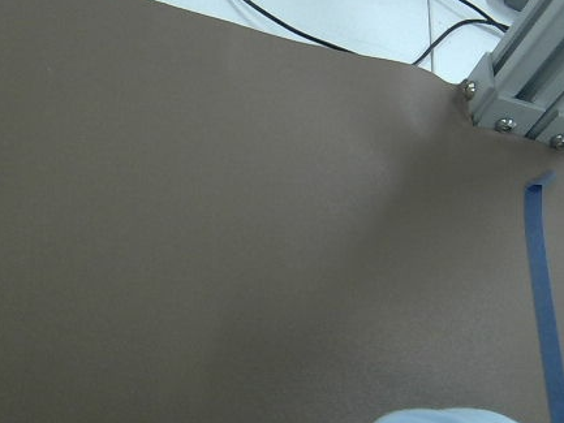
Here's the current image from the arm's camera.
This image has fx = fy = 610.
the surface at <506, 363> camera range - 23.9 cm
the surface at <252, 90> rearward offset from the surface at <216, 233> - 4.7 cm
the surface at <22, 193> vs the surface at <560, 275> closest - the surface at <22, 193>
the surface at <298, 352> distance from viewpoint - 22.0 cm
